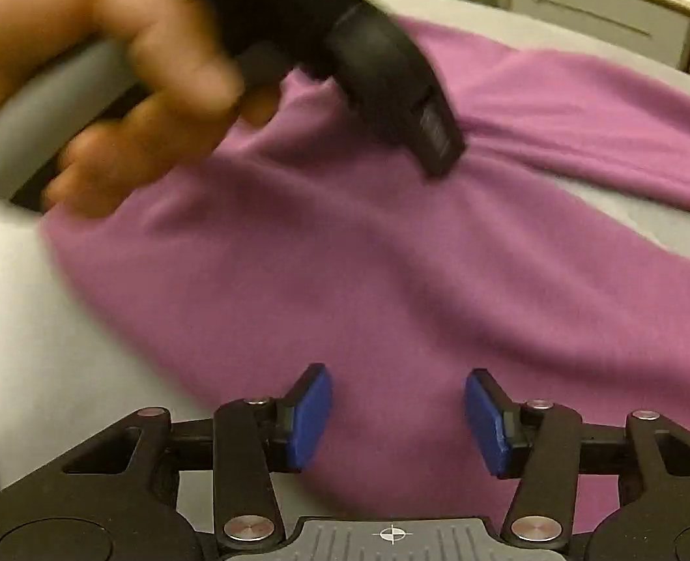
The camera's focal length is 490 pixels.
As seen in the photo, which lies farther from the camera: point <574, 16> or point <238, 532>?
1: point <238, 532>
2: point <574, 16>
2
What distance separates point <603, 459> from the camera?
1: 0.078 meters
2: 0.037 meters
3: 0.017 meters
1
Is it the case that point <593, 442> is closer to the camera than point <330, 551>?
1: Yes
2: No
2
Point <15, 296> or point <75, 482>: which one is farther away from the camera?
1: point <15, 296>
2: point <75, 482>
1
